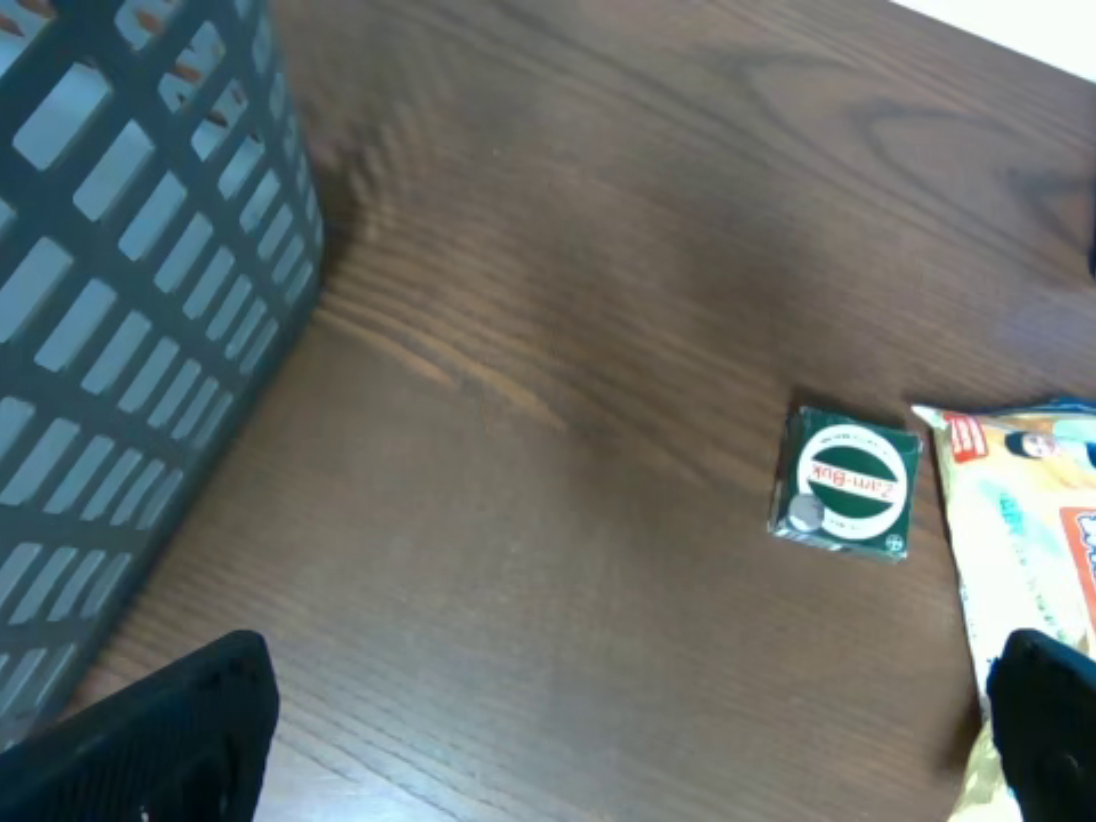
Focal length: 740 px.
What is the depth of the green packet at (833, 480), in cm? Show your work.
True size ≈ 6.5 cm
Endpoints: (779, 471), (912, 495)
Size in the image = √((912 - 779)² + (495 - 471)²) = 135 px
Depth = focal length · true size / size in the image = 740 · 6.5 / 135 = 35.6 cm
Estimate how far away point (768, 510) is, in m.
0.376
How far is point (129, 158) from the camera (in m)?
0.188
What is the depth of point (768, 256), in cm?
41.9
